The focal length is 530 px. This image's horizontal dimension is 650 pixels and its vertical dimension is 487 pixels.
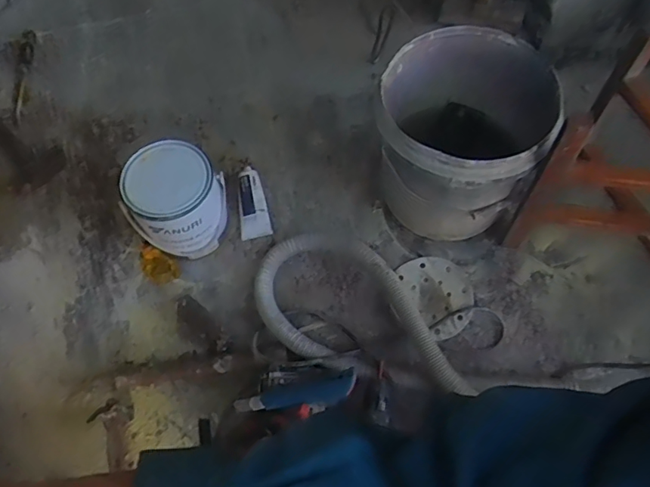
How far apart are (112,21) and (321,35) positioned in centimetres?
50.4

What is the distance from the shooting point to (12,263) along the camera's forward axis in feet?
3.19

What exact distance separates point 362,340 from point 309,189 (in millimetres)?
320

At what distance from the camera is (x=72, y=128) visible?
1105 mm

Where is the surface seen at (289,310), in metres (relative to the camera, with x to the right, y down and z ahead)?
(-0.060, 0.114, 0.906)

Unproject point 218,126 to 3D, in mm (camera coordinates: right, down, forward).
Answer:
(-224, -247, 1121)

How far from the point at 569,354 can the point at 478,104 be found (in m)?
0.45

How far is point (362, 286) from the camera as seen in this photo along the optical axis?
2.999 feet

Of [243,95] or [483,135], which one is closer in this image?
[483,135]

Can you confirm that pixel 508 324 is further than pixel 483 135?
No

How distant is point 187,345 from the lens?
89.3 centimetres

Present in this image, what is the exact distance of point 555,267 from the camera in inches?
36.09

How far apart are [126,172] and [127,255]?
18.1 centimetres

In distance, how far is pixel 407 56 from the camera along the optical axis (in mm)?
858

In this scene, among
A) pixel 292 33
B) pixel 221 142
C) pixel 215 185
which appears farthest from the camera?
pixel 292 33

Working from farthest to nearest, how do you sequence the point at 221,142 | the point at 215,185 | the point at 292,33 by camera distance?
the point at 292,33
the point at 221,142
the point at 215,185

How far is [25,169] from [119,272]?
12.64 inches

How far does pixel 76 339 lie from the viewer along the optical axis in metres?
0.91

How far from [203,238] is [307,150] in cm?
29.5

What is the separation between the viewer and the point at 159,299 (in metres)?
0.93

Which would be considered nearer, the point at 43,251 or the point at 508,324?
the point at 508,324

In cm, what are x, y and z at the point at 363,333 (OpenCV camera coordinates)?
(6.4, 14.9, 87.3)

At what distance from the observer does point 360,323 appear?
88.1cm
